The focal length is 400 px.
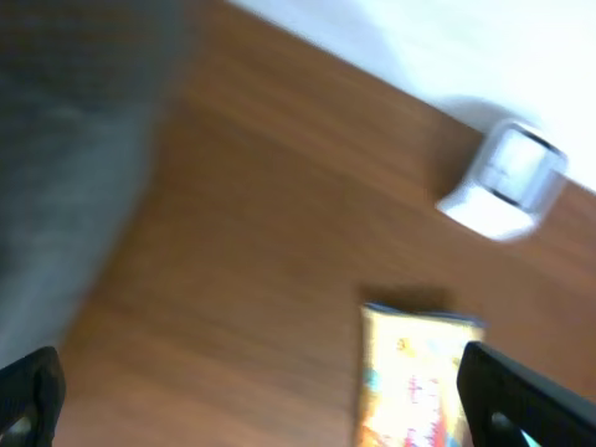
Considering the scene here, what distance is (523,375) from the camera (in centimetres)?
8.0

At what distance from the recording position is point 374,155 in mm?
547

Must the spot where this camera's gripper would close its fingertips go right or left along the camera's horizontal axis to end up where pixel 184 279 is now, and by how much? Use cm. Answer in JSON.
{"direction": "left", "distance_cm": 12.3}

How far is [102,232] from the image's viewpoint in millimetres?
440

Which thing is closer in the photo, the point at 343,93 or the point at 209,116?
the point at 209,116

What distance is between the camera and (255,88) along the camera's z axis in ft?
1.703

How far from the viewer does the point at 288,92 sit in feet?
1.740

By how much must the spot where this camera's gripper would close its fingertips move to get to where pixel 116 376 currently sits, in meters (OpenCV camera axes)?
(-0.188, 0.133, 0.325)

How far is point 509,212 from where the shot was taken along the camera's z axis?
1.681ft

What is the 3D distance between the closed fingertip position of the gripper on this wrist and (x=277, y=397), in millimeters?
403

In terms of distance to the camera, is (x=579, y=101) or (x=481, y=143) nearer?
(x=579, y=101)

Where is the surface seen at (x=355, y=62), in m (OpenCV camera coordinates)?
(0.078, -0.222, 0.563)

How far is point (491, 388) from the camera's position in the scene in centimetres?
8.6

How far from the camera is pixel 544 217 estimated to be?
0.600 meters

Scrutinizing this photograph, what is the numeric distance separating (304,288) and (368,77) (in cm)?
30.2

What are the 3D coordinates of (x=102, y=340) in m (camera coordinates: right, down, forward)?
(-0.214, 0.128, 0.422)

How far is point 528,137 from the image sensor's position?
0.505 meters

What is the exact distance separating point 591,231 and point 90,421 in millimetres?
706

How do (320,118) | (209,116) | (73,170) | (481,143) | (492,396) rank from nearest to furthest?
(492,396), (73,170), (209,116), (320,118), (481,143)

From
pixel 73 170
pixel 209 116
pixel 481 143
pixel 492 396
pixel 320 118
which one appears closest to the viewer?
pixel 492 396

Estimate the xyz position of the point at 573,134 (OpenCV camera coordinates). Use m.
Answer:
(0.354, -0.115, 0.550)

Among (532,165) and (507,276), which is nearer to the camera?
(532,165)

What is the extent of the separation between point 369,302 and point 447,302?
0.109 m

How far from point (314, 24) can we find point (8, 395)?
54.6cm

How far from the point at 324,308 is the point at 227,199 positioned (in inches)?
6.98

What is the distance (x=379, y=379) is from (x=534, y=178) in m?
0.306

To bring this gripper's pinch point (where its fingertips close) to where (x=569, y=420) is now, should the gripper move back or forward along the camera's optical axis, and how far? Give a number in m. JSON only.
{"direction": "back", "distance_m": 0.027}
